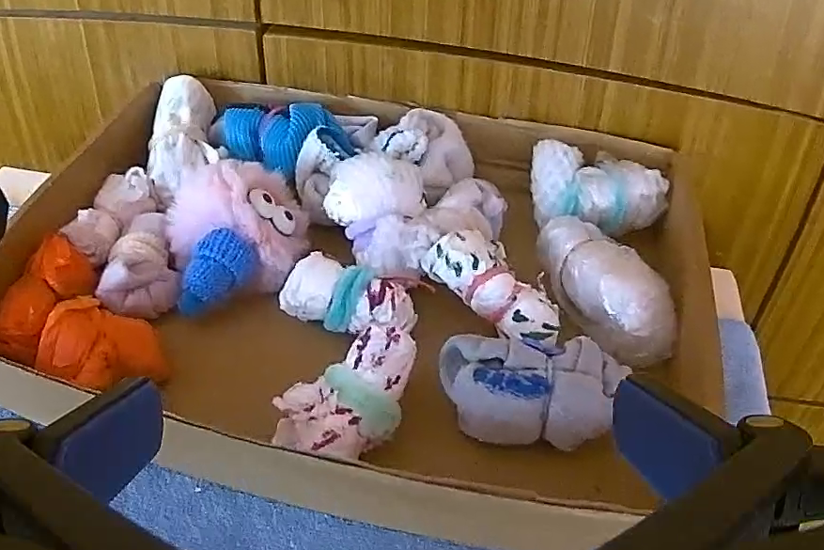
the blue knitted roll at (223, 263) width, estimated (centimeters) = 2
camera-to-cardboard box distance (centimeters) = 18
true length of the blue knitted roll at (223, 263) (centimeters) = 3
